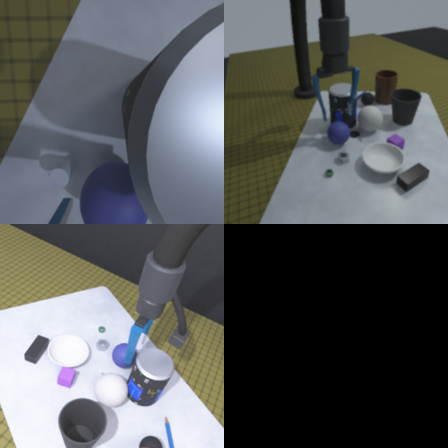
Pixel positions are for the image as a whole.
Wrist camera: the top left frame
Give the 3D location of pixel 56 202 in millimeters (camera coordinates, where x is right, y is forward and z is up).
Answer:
(-56, 158, -93)

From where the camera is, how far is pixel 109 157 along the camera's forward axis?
14.9 cm

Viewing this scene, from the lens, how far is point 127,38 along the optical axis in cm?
13.5

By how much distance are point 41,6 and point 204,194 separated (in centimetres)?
17.2

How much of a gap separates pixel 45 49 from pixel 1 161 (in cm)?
11.8

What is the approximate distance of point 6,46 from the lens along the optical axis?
142 mm

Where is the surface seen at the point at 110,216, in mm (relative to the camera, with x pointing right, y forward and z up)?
(0, 95, -66)

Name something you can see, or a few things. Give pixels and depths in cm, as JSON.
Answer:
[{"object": "ball", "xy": [110, 197], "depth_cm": 9.9}]

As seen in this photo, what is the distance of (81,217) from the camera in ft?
0.52

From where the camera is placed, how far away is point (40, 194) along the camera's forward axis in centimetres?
15.8

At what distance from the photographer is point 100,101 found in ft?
0.47

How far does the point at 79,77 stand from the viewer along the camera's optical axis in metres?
0.14

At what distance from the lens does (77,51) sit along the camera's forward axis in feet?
0.45
